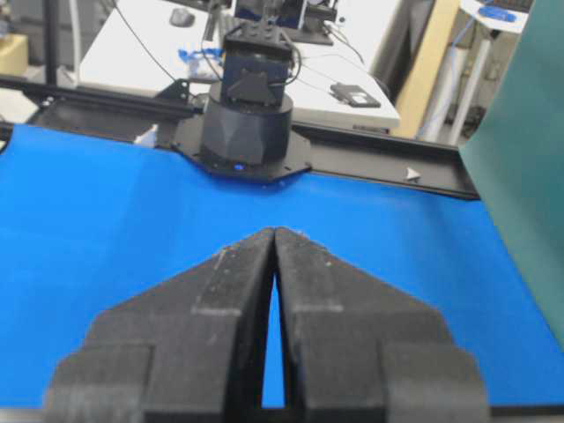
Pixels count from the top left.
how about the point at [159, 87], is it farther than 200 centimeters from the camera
No
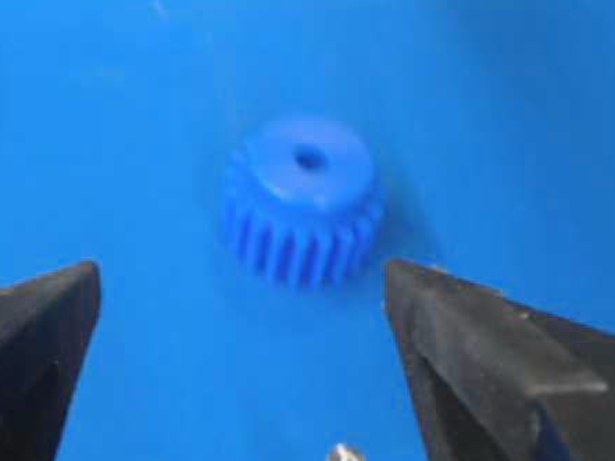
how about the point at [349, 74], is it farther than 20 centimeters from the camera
Yes
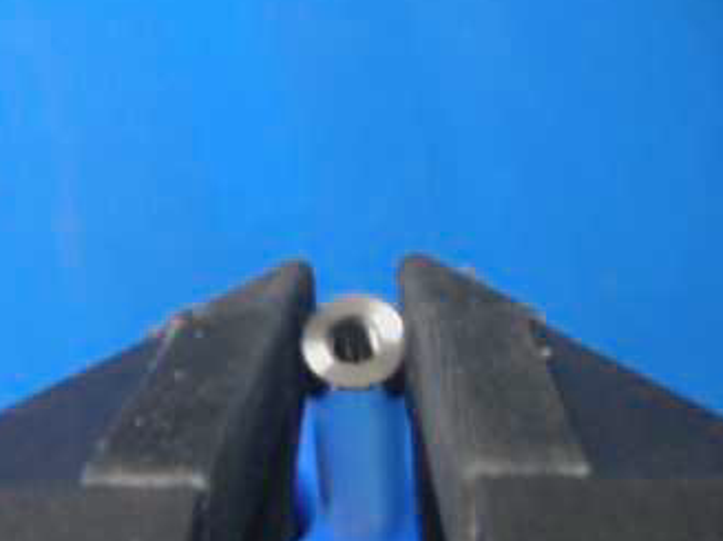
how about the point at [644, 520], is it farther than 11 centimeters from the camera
No
